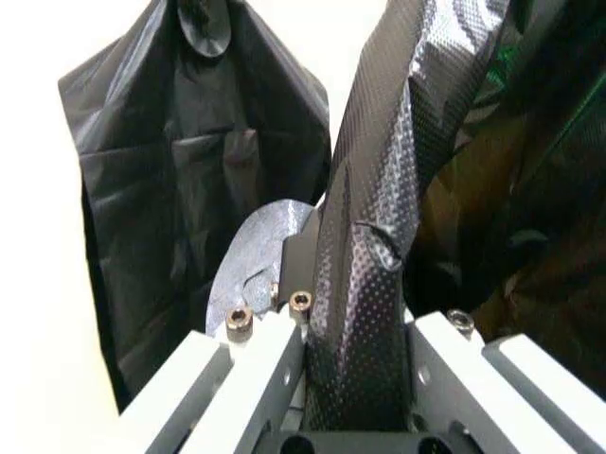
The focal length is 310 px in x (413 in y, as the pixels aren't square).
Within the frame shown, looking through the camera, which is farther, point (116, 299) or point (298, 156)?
point (298, 156)

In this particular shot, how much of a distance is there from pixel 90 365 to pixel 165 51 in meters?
0.233

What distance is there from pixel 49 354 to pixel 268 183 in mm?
240

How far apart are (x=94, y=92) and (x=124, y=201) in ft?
0.211

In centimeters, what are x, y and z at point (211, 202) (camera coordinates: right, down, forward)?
(-9.5, -2.1, 32.5)

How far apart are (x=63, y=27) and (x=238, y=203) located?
0.624 feet

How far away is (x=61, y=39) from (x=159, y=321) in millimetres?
201

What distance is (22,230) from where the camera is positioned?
0.254 meters

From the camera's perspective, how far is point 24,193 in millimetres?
252

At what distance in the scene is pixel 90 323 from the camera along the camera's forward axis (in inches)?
11.39

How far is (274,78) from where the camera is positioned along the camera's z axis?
1.035 feet

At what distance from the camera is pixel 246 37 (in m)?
0.311

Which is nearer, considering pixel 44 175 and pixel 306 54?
pixel 44 175

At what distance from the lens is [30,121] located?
0.250 metres

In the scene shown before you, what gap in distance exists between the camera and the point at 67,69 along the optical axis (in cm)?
26.0

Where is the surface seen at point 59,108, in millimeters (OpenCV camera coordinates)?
(-208, -78, 260)

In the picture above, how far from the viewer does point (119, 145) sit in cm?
23.3

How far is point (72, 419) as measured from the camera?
289 millimetres

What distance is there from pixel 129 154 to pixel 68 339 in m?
0.149

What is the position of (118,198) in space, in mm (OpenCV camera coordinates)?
(-142, -18, 237)
